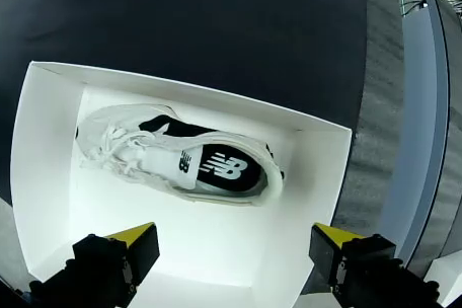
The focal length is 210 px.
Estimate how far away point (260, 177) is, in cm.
28.3
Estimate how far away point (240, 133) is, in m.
0.318
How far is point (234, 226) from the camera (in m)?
0.327
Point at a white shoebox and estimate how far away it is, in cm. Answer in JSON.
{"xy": [227, 278], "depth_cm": 33.1}
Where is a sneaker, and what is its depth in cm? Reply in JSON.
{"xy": [141, 141], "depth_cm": 22.5}
